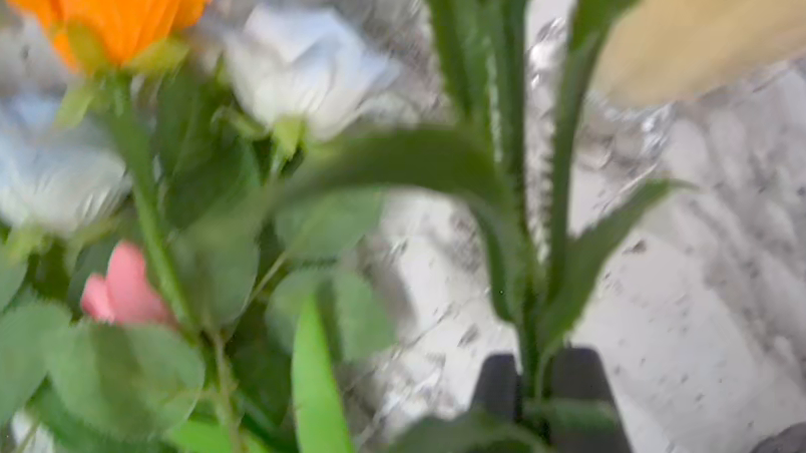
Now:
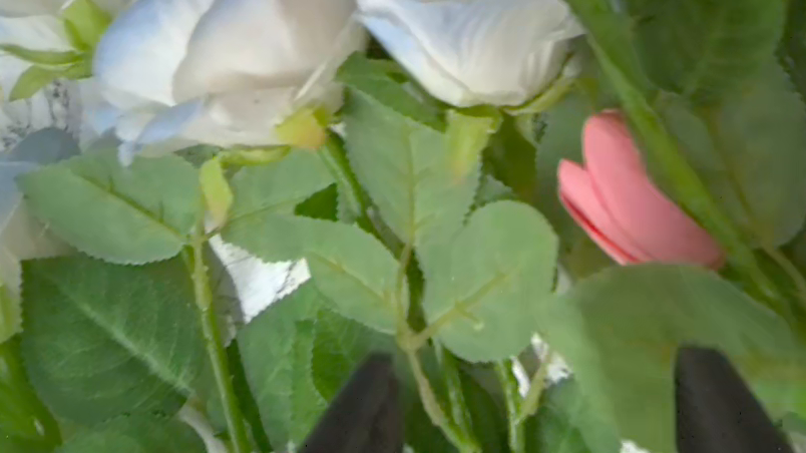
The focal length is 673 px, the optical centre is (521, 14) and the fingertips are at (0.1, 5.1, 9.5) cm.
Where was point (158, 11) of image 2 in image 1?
out of view
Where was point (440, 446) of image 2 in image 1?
out of view
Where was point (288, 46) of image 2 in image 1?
out of view
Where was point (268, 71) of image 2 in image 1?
out of view
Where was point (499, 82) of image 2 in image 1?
[59, 212]
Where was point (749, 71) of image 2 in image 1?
[231, 229]
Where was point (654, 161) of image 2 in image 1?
[155, 277]
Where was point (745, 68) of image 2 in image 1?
[229, 227]
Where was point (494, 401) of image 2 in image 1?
out of view
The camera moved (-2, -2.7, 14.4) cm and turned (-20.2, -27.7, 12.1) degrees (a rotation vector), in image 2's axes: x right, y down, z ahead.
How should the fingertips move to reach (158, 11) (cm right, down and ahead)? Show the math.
Same point in image 1: out of view, so can't triangulate
Depth ≈ 16.1 cm
Right of the camera = (x - centre x) · depth / focal length = (158 - 521) · 16.1 / 673 = -8.7 cm
Down from the camera = (y - centre y) · depth / focal length = (11 - 14) · 16.1 / 673 = -0.1 cm
Offset = (right, down, depth) - fingertips = (-8.7, -0.1, 16.1) - (0.1, 5.1, 9.5) = (-8.8, -5.2, 6.6) cm
Between the fingers? no
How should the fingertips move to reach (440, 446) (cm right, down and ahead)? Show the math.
Same point in image 1: out of view, so can't triangulate
Depth ≈ 18.0 cm
Right of the camera ≈ -2.2 cm
Down from the camera ≈ 10.8 cm
Offset = (right, down, depth) - fingertips = (-2.2, 10.8, 18.0) - (0.1, 5.1, 9.5) = (-2.3, 5.7, 8.5) cm
Between the fingers? no
